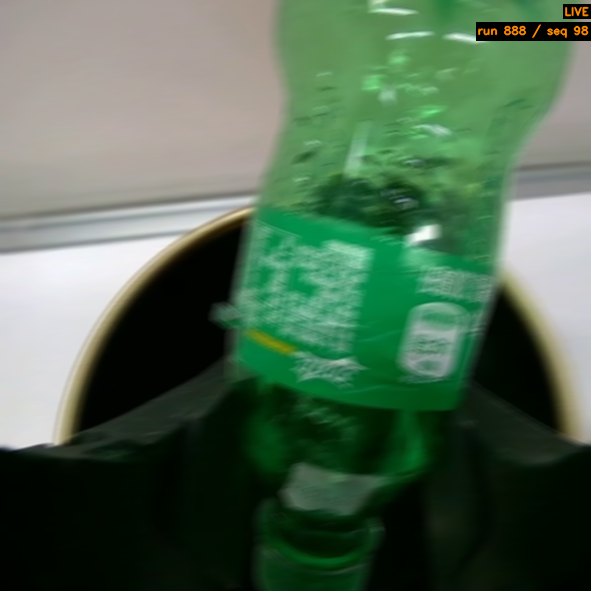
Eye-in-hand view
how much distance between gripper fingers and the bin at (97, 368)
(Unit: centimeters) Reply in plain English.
Looks like 13.5 centimetres.

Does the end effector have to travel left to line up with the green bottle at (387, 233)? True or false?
False.

